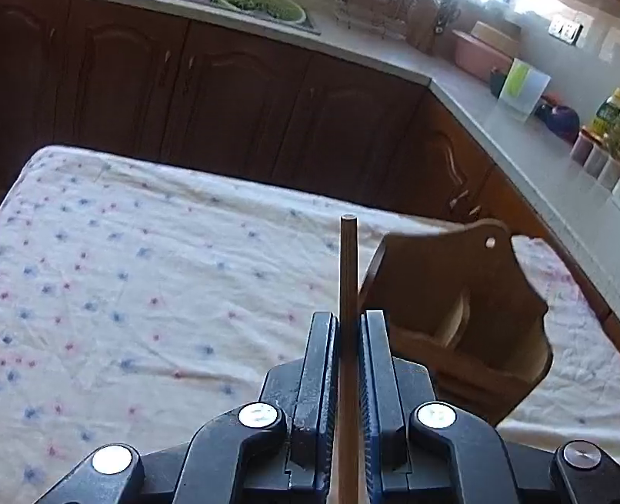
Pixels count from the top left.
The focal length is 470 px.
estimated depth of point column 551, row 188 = 86 centimetres.
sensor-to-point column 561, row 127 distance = 129 centimetres.
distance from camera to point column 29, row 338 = 33 centimetres.
